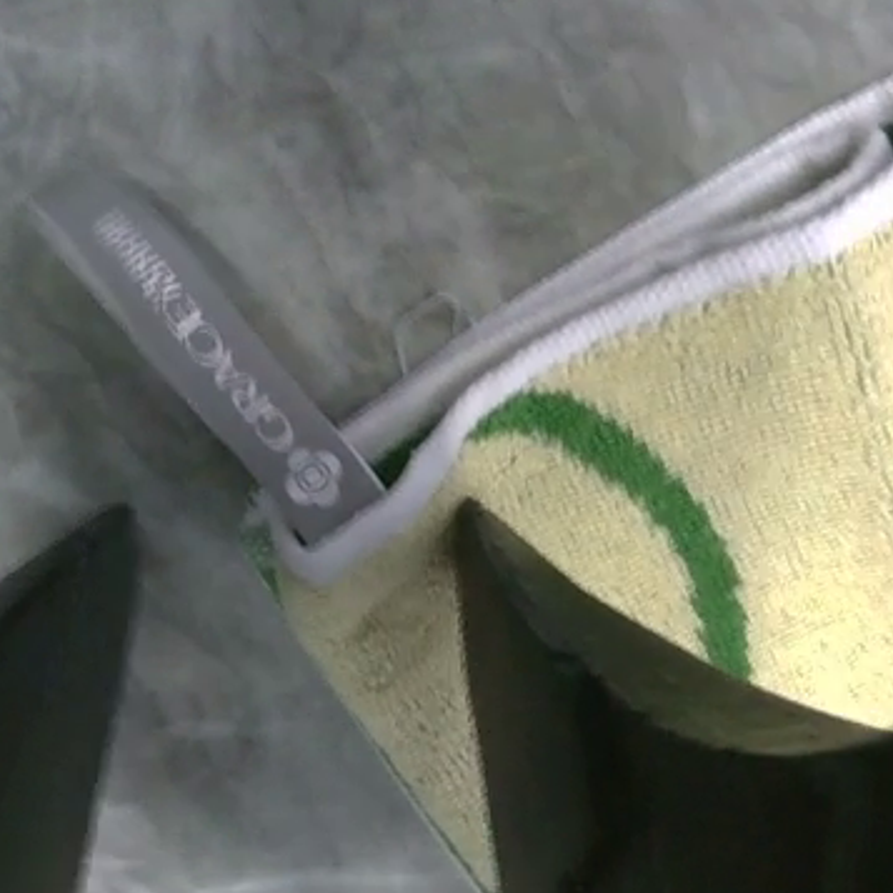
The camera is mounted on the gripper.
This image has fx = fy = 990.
(1) What forward advance puts the fingertips level with the towel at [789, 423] (cm)? Leave out the unit.
Solution: 0.6
(2) Is the grey label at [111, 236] to the gripper's left or to its right?
Solution: left
(3) Could you tell me how far to the left or right the towel is from the fingers (cm)? Leave out the unit. Positive means right.
Solution: 7.0
(4) With 1.2 cm more along my pointing direction, would I still be short of the grey label?
Solution: Yep
